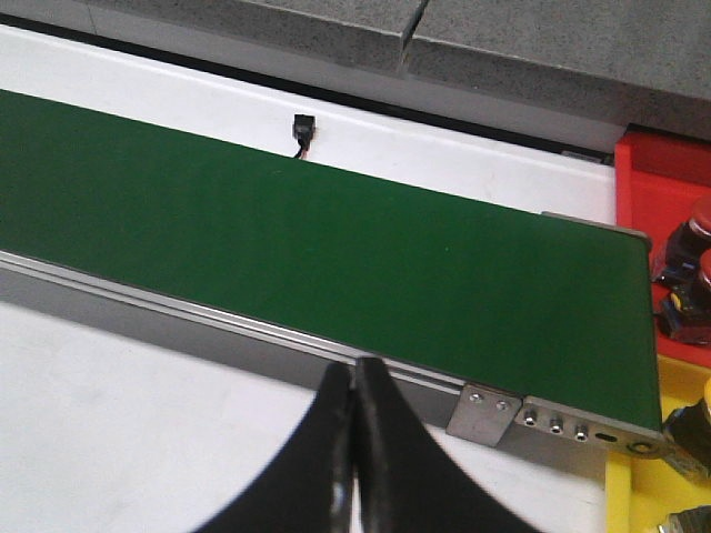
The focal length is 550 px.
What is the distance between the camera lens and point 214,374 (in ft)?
1.257

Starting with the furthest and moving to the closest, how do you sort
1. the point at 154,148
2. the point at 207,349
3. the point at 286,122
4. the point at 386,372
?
the point at 286,122, the point at 154,148, the point at 207,349, the point at 386,372

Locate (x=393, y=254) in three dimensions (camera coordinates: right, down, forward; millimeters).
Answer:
(28, 1, 370)

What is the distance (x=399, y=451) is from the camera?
78 mm

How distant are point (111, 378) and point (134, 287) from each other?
0.079 meters

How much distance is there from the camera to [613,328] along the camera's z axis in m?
0.340

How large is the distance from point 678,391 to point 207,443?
321 millimetres

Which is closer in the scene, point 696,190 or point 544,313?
point 544,313

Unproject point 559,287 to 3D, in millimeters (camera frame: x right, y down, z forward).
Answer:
(135, 22, 359)

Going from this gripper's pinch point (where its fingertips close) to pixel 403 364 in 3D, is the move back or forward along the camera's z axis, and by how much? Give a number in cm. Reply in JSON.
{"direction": "forward", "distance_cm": 20.4}

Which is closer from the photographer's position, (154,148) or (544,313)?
(544,313)

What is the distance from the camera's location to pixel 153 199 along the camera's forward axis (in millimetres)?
392

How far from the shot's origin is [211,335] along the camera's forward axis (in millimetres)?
358

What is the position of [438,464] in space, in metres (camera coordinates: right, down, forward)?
(0.012, 0.029, 0.075)

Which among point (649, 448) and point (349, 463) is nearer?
point (349, 463)

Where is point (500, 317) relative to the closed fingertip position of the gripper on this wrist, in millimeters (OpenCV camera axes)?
(90, 8, 226)

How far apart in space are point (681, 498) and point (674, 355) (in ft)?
0.294

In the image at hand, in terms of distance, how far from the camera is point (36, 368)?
1.253ft

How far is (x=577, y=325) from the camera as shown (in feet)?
1.117

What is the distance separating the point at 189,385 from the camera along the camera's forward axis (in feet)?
1.239

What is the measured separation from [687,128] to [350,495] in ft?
1.726

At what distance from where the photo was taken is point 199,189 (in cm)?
40.0

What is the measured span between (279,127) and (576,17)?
0.312 metres

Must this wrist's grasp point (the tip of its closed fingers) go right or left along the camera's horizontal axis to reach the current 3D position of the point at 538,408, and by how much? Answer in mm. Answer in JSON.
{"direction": "right", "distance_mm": 100}

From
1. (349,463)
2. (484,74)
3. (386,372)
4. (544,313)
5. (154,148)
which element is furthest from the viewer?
(484,74)

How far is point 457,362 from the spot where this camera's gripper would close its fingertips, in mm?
214

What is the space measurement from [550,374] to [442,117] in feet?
1.095
